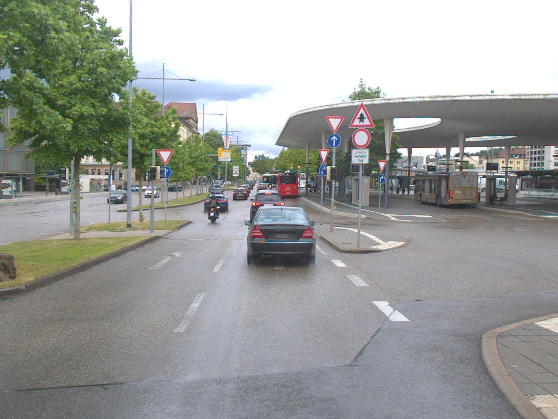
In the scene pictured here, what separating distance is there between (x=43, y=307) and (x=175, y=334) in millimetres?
2899

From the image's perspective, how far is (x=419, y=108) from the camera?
4390 cm

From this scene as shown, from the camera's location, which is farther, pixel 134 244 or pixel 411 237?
pixel 411 237

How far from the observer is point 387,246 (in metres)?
19.2

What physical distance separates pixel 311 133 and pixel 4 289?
5801 cm

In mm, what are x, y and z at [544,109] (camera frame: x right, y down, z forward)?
(18679, -6698, 41480)

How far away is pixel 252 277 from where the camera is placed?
11.8 metres

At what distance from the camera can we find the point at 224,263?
14.5 m

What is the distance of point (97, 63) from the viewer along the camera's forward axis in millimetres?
18040

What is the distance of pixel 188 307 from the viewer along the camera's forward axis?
8707 millimetres

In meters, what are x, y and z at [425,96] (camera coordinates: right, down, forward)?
(10.53, -7.75, 42.24)

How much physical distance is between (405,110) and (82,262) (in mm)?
35157

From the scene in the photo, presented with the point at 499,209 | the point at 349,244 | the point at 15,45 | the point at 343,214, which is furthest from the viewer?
the point at 499,209

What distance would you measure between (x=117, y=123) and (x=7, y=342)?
1456 centimetres

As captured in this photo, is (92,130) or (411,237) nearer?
(92,130)

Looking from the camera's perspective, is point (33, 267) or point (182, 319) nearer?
point (182, 319)

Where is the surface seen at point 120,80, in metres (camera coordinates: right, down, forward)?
(-5.32, -4.15, 19.80)

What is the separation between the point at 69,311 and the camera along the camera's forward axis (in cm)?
856

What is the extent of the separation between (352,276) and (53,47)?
741 cm

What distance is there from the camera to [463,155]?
6018 centimetres

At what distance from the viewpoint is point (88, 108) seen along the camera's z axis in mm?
18347

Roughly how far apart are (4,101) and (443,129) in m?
54.4

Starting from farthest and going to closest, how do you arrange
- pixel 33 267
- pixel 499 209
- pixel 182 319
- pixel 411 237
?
1. pixel 499 209
2. pixel 411 237
3. pixel 33 267
4. pixel 182 319
